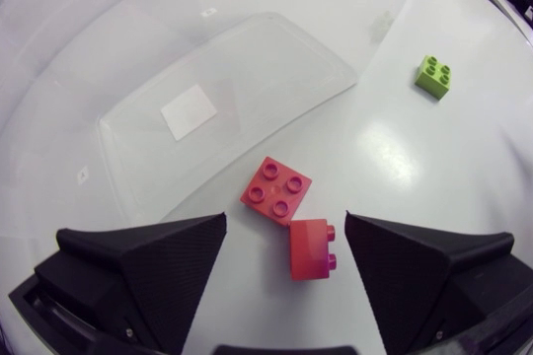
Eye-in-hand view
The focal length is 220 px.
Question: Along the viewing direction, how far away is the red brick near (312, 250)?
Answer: 4.3in

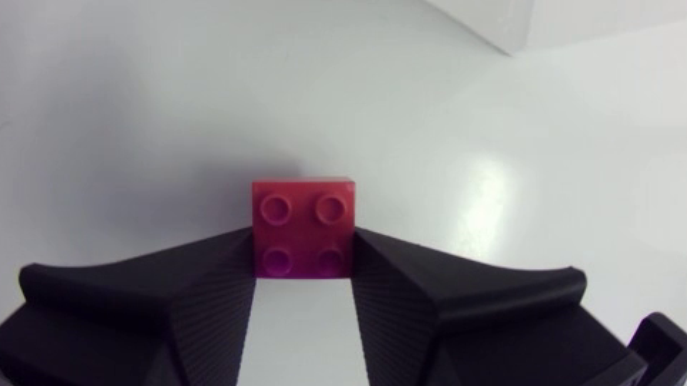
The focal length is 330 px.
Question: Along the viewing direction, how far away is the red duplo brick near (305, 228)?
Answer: 3.8in

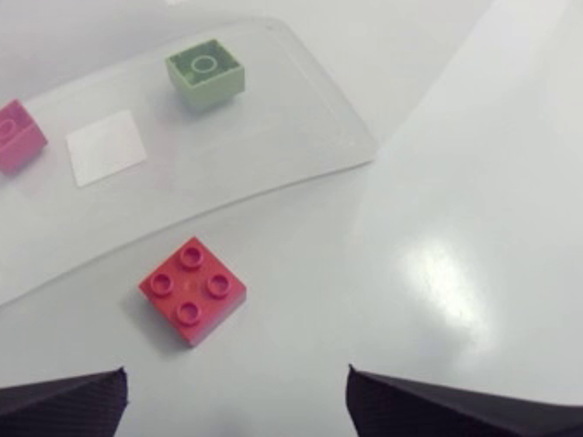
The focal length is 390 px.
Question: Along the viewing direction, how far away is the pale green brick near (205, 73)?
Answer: 7.4in

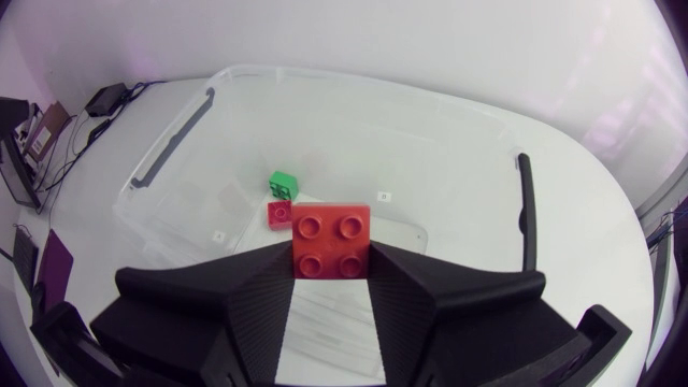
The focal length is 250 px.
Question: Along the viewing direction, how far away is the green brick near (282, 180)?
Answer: 12.2in

